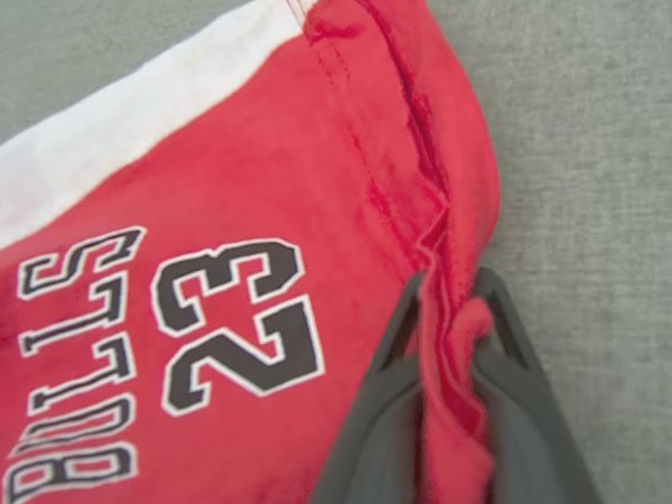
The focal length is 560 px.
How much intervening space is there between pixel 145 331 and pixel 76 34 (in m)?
0.161

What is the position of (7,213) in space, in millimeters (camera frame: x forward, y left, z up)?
(164, 87, 11)

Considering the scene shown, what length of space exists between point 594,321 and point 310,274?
55 millimetres

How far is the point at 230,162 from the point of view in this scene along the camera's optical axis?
0.139 metres

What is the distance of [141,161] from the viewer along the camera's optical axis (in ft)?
0.502

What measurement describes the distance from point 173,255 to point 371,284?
4.6 cm

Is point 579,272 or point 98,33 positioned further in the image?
point 98,33

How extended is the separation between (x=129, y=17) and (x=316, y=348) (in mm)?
172

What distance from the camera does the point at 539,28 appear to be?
132mm

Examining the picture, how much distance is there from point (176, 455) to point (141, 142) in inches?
3.41

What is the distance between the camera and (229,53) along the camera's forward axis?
15.8 cm

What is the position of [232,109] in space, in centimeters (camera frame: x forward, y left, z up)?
(14.8, 2.6, 3.7)

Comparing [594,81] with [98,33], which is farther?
[98,33]

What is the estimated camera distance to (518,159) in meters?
0.118

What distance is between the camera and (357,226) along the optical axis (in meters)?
0.116

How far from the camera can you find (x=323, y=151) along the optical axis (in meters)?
0.129

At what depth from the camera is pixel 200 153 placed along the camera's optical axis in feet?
0.476

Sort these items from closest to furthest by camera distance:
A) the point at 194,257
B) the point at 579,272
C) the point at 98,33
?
1. the point at 579,272
2. the point at 194,257
3. the point at 98,33

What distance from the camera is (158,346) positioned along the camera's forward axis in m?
0.118

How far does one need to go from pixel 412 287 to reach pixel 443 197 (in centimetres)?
2.2

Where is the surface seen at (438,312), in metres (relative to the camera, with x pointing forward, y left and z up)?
(0.091, -0.017, -0.010)

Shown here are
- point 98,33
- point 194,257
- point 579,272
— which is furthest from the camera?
point 98,33

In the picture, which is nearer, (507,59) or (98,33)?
(507,59)
